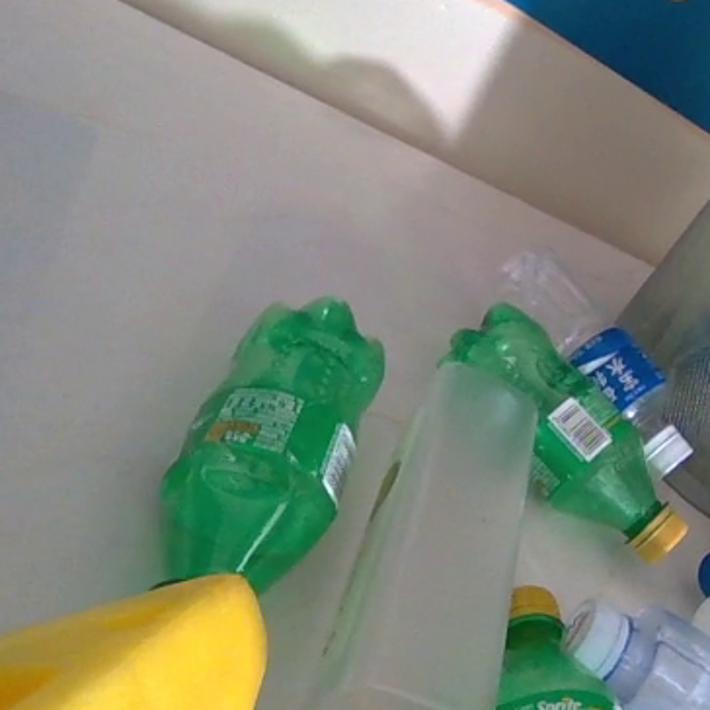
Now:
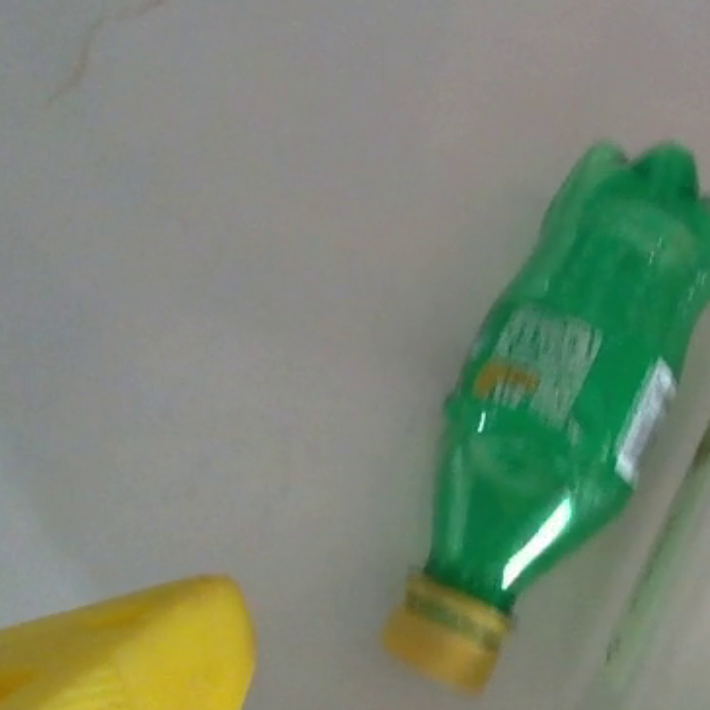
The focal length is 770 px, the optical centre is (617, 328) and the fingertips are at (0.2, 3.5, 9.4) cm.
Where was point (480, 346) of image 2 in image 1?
[202, 421]
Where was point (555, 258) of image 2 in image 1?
[256, 363]
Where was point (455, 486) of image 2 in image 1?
[185, 517]
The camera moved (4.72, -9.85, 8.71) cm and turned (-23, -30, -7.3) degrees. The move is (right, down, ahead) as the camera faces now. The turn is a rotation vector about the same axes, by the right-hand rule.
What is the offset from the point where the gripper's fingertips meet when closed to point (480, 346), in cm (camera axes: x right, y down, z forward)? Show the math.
Match in image 1: (202, 421)
Lens distortion: small
Without the rotation = (202, 421) rotated by (23, 30, 7.3) degrees = (648, 82)
Disparity in y = 82 − 346 = -264 px
Pixels from centre = 82 − 328 = -246 px
Depth = (focal length × move down − pixels from centre × move ahead) / disparity = (770 × (-9.85) − (-246) × 8.71) / (-264) = (-7584.5 − (-2142.66)) / (-264) = -5441.84 / (-264) = 20.6 cm
Right of the camera = (x − centre x) × depth / focal length = (480 − 617) × 20.6 / 770 = -3.7 cm
Down from the camera = (y − centre y) × depth / focal length = (346 − 328) × 20.6 / 770 = 0.5 cm
Offset = (right, down, depth) − fingertips = (-3.7, 0.5, 20.6) − (0.2, 3.5, 9.4) = (-3.9, -3.0, 11.2) cm
Would the fingertips close on that exact spot? no
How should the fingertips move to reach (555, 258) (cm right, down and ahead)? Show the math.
Match in image 1: (256, 363)
Lens distortion: small
Without the rotation = (256, 363) rotated by (23, 30, 7.3) degrees = (696, 27)
Disparity in y = 27 − 258 = -231 px
Pixels from centre = 27 − 328 = -301 px
Depth = (focal length × move down − pixels from centre × move ahead) / disparity = (770 × (-9.85) − (-301) × 8.71) / (-231) = (-7584.5 − (-2621.71)) / (-231) = -4962.79 / (-231) = 21.5 cm
Right of the camera = (x − centre x) × depth / focal length = (555 − 617) × 21.5 / 770 = -1.7 cm
Down from the camera = (y − centre y) × depth / focal length = (258 − 328) × 21.5 / 770 = -2.0 cm
Offset = (right, down, depth) − fingertips = (-1.7, -2.0, 21.5) − (0.2, 3.5, 9.4) = (-1.9, -5.5, 12.1) cm
Would the fingertips close on that exact spot? no
